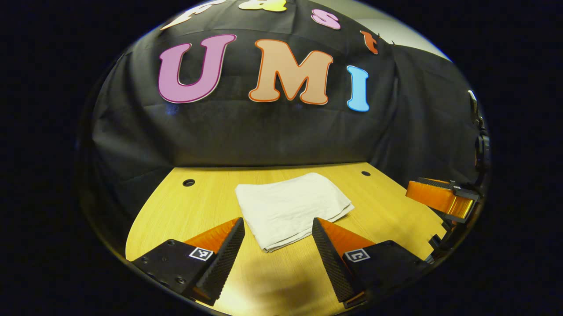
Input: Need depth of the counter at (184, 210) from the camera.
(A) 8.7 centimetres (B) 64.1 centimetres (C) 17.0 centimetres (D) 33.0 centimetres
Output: D
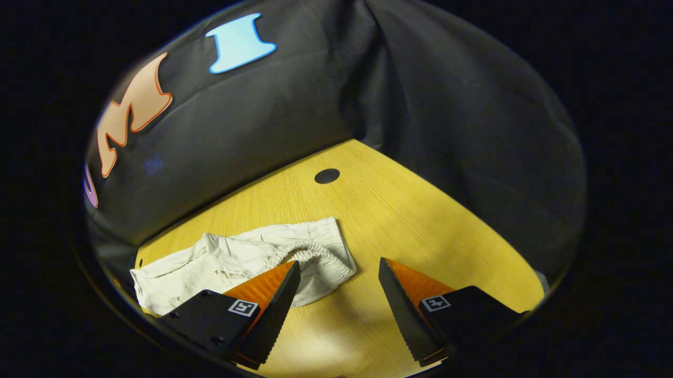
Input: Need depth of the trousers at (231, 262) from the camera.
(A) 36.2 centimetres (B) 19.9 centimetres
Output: B
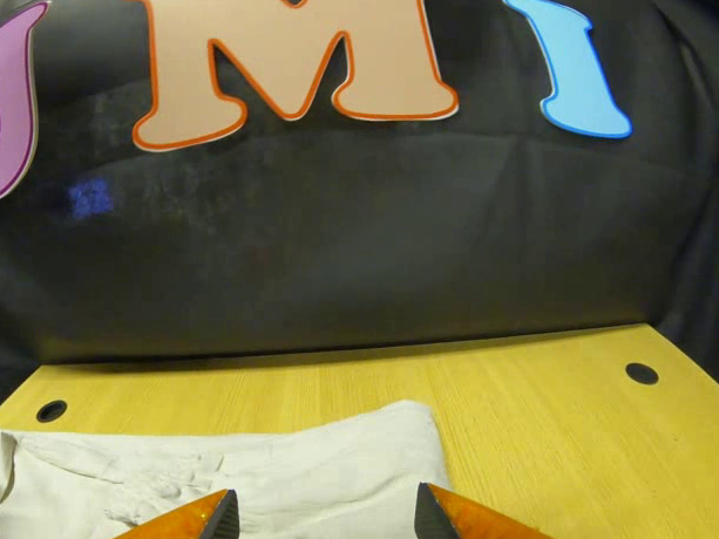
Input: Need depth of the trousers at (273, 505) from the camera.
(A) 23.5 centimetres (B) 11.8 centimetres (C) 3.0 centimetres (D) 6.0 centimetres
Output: A
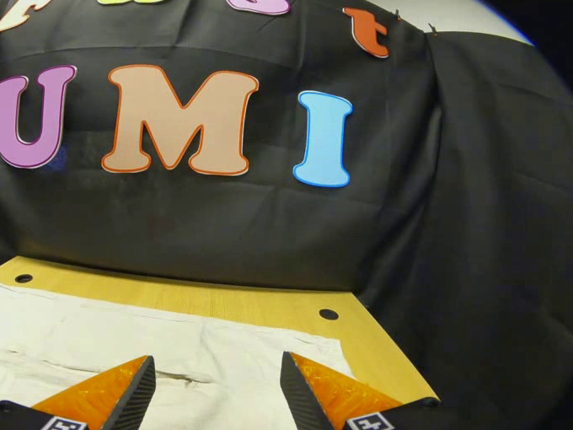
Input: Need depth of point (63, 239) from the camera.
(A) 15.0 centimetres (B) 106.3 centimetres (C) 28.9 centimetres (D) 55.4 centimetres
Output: D
